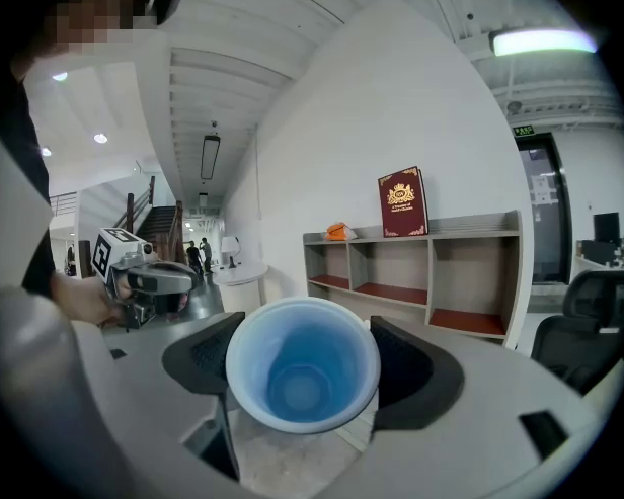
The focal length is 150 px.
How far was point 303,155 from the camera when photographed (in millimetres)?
988

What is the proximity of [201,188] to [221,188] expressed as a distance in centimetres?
53.1

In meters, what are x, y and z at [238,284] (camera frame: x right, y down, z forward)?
(-0.581, 0.283, 1.128)

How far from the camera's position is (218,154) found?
2.10m

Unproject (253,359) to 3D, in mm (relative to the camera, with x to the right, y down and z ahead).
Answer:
(-34, 65, 75)

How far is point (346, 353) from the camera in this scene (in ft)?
0.27

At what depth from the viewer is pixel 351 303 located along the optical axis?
79.9cm

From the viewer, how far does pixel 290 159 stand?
1.12 m

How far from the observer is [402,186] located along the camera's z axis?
44.8 centimetres

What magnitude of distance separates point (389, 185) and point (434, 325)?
0.49 metres

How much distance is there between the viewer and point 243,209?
2262 millimetres

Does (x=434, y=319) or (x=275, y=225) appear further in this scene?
(x=275, y=225)

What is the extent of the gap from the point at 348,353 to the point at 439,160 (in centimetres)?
65.8

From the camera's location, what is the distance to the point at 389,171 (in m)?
0.56

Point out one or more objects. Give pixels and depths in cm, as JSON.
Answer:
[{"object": "shelf", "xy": [423, 274], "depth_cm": 50.7}, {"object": "blue cup", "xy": [302, 365], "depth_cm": 10.1}, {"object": "red book", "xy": [402, 202], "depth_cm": 45.8}]

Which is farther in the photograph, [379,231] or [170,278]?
[379,231]

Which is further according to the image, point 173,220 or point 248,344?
point 173,220

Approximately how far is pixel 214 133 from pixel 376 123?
2.20 meters
